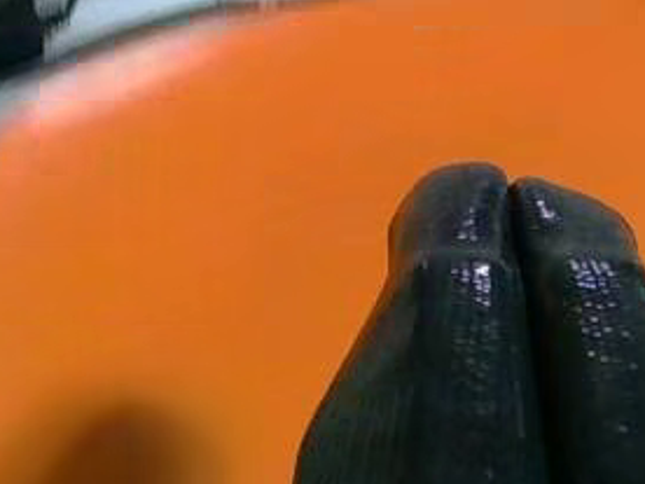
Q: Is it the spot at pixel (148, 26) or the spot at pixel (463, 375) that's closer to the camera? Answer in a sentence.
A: The spot at pixel (463, 375) is nearer the lens.
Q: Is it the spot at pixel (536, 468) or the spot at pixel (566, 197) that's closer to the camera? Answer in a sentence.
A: The spot at pixel (536, 468) is nearer the lens.
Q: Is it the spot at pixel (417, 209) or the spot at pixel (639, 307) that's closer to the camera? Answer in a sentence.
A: The spot at pixel (639, 307) is nearer the lens.
